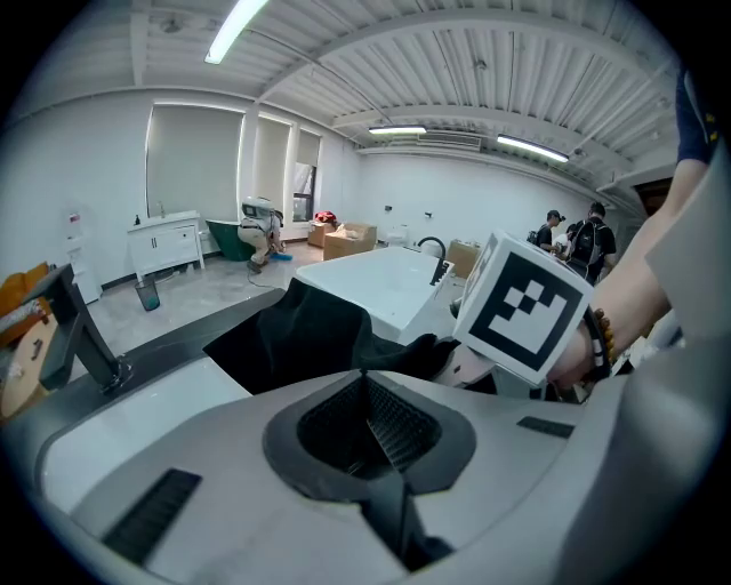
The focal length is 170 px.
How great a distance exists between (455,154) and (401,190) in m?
1.639

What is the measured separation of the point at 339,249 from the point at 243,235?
4.790 ft

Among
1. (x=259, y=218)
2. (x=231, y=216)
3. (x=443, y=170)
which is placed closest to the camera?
(x=259, y=218)

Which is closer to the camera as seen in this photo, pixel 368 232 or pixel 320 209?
pixel 368 232

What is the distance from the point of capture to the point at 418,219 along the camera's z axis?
424.3 centimetres

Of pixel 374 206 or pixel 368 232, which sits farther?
pixel 374 206

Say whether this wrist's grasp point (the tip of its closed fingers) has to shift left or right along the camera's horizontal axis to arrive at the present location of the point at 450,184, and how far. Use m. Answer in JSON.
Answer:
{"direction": "right", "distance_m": 2.136}

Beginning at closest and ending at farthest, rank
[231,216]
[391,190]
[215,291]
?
1. [215,291]
2. [231,216]
3. [391,190]

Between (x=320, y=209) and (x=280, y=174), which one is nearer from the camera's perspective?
(x=280, y=174)

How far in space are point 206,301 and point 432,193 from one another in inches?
191.71

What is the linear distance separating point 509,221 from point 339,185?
4363 mm

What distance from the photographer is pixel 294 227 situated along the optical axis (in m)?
3.819

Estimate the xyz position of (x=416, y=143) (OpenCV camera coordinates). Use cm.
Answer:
(125.3, -335.5, 315.5)

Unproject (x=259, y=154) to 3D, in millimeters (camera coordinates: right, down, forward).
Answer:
(-1923, -2549, 2479)

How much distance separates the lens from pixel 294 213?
3890 millimetres

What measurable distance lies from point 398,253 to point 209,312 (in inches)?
80.58

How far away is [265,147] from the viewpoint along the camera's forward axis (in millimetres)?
2494

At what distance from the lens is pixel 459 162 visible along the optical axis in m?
3.200

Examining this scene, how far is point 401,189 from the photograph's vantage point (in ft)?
13.752

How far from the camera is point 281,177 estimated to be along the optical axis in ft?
10.116

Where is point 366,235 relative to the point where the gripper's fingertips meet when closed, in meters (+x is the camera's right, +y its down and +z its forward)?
(0.067, -0.974, 2.775)

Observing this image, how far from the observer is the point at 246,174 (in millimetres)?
2434

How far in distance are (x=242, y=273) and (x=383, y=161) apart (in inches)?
177.33

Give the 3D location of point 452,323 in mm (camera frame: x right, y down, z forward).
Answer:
(1081, 410, 1884)

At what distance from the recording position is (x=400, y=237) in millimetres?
4225

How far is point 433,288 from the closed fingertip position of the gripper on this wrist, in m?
1.078
